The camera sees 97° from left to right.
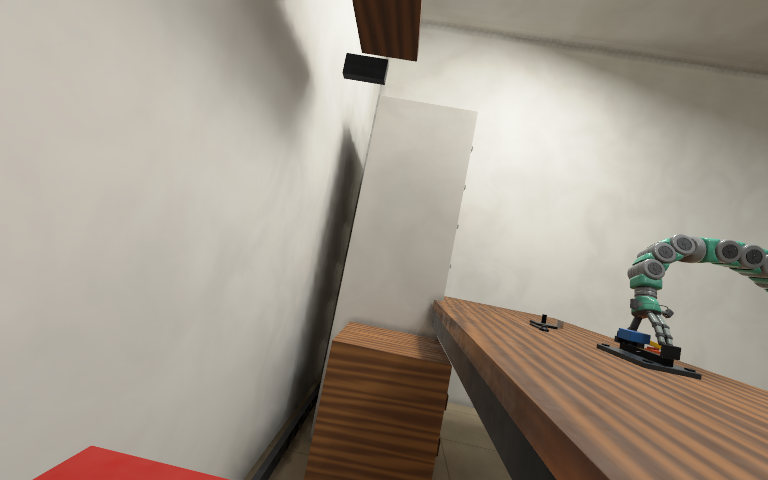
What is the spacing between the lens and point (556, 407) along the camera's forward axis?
1.448ft

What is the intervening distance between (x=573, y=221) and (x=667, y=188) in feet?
2.615

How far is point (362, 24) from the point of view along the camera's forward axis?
3.850ft

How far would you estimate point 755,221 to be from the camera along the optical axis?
269.9 centimetres

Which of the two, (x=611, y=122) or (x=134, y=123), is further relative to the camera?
(x=611, y=122)

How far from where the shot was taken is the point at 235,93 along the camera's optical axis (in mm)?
821

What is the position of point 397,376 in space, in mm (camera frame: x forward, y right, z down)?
(1326, 53, 532)

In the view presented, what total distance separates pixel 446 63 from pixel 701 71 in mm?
2093

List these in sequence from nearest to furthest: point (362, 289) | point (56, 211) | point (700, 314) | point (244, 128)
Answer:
point (56, 211) < point (244, 128) < point (362, 289) < point (700, 314)

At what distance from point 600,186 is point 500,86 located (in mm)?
1170

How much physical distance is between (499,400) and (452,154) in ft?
4.871

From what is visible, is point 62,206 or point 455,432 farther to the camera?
point 455,432

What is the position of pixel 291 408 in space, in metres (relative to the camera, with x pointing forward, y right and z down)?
(1.999, -0.544, 0.991)

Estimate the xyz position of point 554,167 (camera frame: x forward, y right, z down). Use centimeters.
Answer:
(281.0, 140.9, -59.9)

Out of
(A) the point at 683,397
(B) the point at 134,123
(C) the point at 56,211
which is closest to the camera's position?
(C) the point at 56,211

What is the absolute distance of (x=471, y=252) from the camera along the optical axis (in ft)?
9.157

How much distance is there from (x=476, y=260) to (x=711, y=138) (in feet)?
7.049

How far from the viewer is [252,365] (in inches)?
49.84

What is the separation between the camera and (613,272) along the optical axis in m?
2.723

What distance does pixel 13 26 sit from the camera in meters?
0.377

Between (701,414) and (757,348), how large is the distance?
10.504ft

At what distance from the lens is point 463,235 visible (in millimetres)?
2805

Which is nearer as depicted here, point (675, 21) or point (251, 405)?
point (251, 405)
